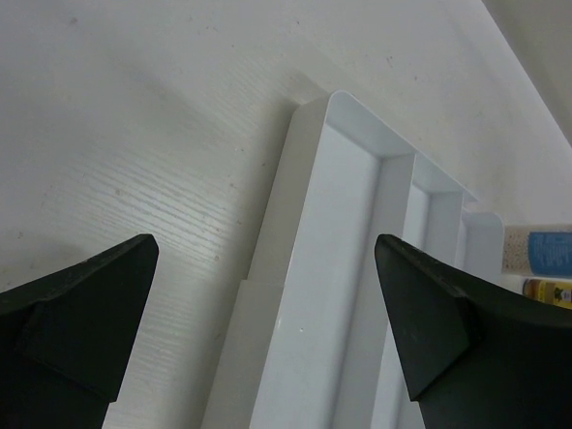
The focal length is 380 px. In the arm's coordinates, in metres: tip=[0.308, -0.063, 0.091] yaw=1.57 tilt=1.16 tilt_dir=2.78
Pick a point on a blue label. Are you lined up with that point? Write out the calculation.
Blue label: pixel (556, 252)
Spot straight below the gripper: (179, 248)
Offset right in the picture ≈ 0.386 m
Offset up in the picture ≈ -0.001 m
Picture right, in the arm's axes = (cos(yaw), sin(yaw)) = (cos(1.57), sin(1.57)) = (0.001, 1.000)
Picture up, in the arm's axes = (-sin(yaw), cos(yaw)) = (-1.000, 0.001)
Move = offset right × picture right + offset up × picture up = 0.386 × (0.001, 1.000) + (-0.001) × (-1.000, 0.001) = (0.001, 0.386) m
Target = tip + move = (0.308, -0.063) + (0.001, 0.386) = (0.309, 0.323) m
Distance to move = √(0.001² + 0.386²) = 0.386 m
Lined up (within 0.02 m)? 0.386 ≥ 0.02, so no
